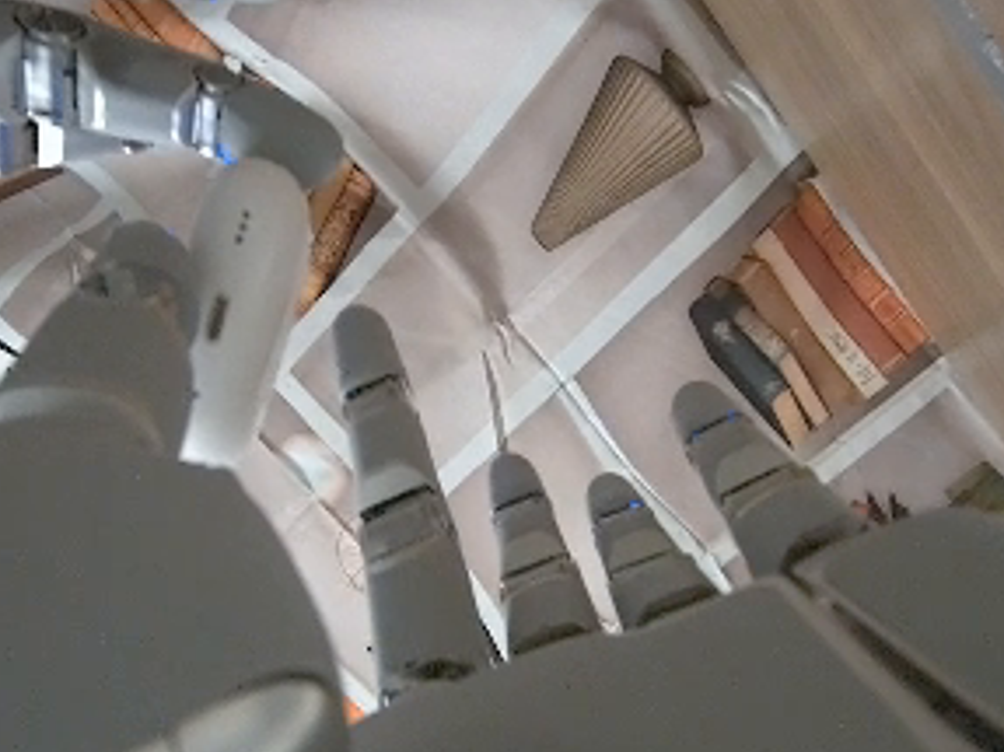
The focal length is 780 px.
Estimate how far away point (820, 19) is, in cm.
33.1
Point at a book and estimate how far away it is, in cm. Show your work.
Location: (816, 215)
Opposite edges: (798, 194), (919, 348)
Span in pixels = √((919 - 798)² + (348 - 194)²) = 196 px
Real span ≈ 12.0 cm
Distance from the camera = focal length × real span / span in pixels = 780 × 12.0 / 196 = 47.8 cm
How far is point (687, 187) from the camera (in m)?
0.499
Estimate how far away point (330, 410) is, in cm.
58.9
